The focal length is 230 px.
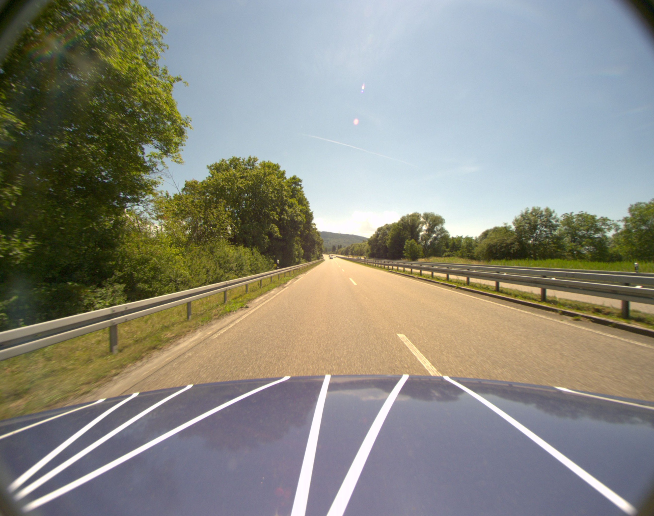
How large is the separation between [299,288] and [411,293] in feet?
18.8

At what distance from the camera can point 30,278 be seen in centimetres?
476

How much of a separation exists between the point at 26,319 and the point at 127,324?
2.97 m

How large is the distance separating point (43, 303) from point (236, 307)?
419cm

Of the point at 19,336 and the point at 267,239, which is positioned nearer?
the point at 19,336

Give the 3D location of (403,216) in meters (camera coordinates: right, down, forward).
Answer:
(25.96, -15.18, 79.68)

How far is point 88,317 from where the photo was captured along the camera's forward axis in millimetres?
6004

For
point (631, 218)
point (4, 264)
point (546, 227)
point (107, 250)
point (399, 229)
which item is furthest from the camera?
point (399, 229)

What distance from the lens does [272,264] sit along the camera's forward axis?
2361 centimetres

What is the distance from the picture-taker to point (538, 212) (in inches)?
1213

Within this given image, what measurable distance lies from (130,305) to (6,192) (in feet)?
13.7

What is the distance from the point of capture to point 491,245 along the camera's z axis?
3450cm

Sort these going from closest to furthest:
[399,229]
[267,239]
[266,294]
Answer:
1. [266,294]
2. [267,239]
3. [399,229]

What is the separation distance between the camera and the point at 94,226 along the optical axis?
629 centimetres

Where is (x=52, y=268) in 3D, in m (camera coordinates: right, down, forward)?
(-6.21, 0.19, 5.18)

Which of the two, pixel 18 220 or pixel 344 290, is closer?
pixel 18 220

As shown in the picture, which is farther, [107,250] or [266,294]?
[266,294]

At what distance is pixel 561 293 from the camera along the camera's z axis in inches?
248

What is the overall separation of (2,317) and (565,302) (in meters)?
14.7

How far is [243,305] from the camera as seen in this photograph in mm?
7971

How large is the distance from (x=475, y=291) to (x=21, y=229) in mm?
13397

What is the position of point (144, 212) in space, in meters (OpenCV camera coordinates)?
(-7.84, -2.04, 9.80)

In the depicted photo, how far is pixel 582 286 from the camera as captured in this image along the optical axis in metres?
6.37
